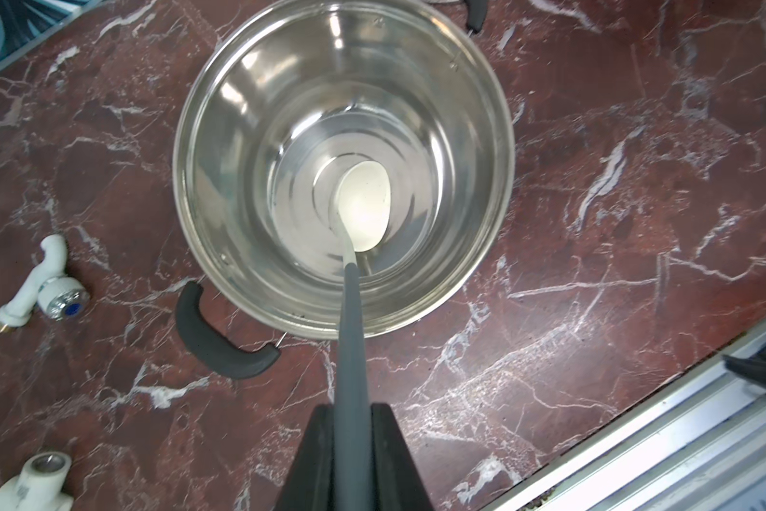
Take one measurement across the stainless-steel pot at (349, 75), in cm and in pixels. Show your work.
True size ≈ 25.9 cm
Edge pixels: (173, 173), (513, 150)
Apparent size = sqrt((513 - 173)^2 + (173 - 150)^2) = 341 px
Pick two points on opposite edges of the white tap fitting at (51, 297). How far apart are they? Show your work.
True size ≈ 6.8 cm
Edge pixels: (25, 280), (76, 313)
Apparent size = sqrt((76 - 25)^2 + (313 - 280)^2) = 61 px
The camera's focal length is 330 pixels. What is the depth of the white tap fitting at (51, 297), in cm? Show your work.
Distance = focal length * true size / apparent size = 330 * 6.8 / 61 = 36.8 cm
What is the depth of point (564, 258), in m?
0.335
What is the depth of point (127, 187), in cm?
38.8
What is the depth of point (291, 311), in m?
0.251
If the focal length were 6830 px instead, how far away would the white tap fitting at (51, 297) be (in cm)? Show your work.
Distance = focal length * true size / apparent size = 6830 * 6.8 / 61 = 761.4 cm
